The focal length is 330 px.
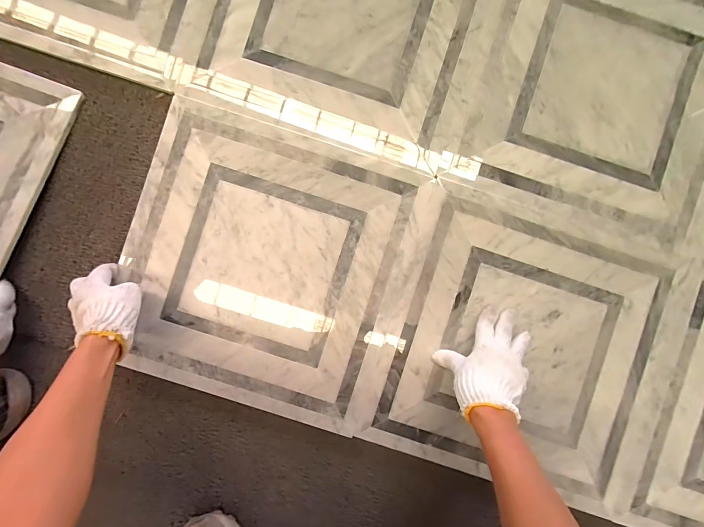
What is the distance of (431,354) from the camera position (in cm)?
48.2

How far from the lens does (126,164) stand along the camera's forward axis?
490mm

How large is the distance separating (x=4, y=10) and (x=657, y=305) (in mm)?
1052

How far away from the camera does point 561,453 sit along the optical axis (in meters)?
0.483

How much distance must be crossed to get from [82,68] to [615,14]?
79.3 cm

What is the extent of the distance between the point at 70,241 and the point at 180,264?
17.1 centimetres

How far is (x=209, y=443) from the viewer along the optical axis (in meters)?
0.492

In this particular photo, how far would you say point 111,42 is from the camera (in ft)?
1.605

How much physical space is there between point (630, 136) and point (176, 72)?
2.215ft

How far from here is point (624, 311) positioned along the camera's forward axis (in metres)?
0.485

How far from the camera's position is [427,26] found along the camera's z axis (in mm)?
488

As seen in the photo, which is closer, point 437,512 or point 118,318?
point 118,318

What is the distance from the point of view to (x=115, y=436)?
1.600 ft

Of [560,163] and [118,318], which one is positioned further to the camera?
[560,163]

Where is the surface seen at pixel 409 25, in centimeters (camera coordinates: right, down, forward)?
(8.4, -35.1, 48.7)

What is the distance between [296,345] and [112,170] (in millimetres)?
378

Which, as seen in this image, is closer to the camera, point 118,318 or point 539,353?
point 118,318

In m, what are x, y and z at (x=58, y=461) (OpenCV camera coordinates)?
(-0.231, 0.156, 0.260)

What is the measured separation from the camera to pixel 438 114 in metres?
0.487

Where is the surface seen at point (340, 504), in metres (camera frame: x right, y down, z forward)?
(-0.017, 0.356, 0.488)

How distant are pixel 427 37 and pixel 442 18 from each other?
0.037 metres
